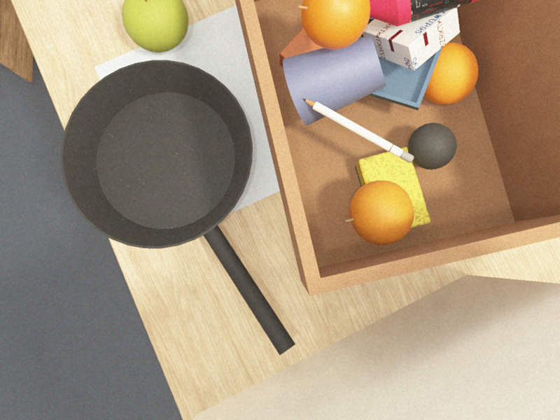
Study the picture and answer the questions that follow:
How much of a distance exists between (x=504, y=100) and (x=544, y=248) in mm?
200

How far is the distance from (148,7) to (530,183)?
1.650ft

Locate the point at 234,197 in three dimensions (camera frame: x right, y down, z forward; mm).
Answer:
(-57, -16, 542)

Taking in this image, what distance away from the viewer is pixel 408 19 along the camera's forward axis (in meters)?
0.46

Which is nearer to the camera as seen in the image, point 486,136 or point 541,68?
point 541,68

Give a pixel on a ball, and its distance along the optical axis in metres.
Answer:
(432,145), 0.505 metres

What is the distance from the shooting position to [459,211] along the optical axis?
0.57 metres

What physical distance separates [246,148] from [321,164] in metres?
0.10

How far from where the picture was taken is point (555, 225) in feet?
1.15

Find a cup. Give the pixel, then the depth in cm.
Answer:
[333, 77], 47.0 cm

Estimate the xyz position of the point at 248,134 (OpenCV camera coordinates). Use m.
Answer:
(-0.040, -0.095, 0.541)

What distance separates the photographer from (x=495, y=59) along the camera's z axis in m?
0.52

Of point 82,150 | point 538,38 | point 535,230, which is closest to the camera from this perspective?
point 535,230

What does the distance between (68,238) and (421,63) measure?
1398 mm

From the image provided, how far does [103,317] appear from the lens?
1491mm

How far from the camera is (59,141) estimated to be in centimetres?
156.1

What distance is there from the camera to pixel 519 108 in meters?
0.50

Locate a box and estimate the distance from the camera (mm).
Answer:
(413, 38), 465 mm

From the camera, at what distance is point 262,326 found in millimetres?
496

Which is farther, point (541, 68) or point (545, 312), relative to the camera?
point (541, 68)

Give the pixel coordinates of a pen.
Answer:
(360,131)
